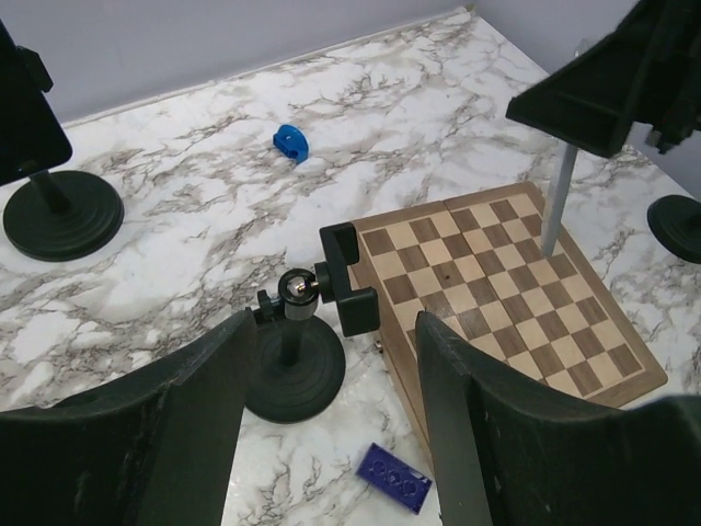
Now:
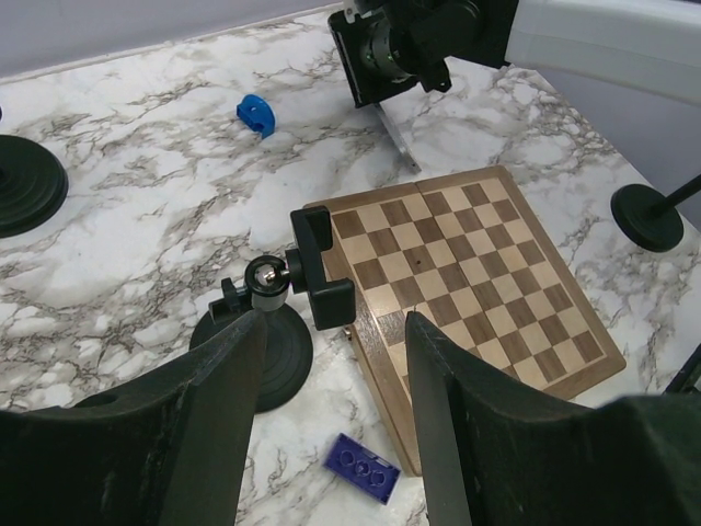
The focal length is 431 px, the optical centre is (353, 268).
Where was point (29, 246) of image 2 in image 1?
[90, 267]
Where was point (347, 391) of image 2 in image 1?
[379, 403]
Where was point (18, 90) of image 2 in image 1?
[83, 131]
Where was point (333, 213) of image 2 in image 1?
[363, 231]
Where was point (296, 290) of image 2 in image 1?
[324, 300]
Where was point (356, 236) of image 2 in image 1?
[386, 253]
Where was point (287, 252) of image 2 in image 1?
[316, 265]
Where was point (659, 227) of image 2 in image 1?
[698, 237]
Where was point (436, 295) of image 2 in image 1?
[465, 308]
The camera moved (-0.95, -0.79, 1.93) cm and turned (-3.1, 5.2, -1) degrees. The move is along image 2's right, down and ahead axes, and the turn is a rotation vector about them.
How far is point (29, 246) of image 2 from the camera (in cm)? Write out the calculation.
Match in image 1: (90, 267)
Lens distortion: small
Corrected for the turn = (90, 267) rotated by (3.1, -5.2, 1) degrees = (33, 238)
Shift in y = 238 - 246 = -8 px, too small to triangulate
Estimated depth ≈ 39.5 cm
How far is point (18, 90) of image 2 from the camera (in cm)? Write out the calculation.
Match in image 1: (83, 131)
Lens distortion: small
Corrected for the turn = (83, 131) rotated by (3.1, -5.2, 1) degrees = (22, 89)
Shift in x = 22 - 18 = 4 px, too small to triangulate
Estimated depth ≈ 46.4 cm
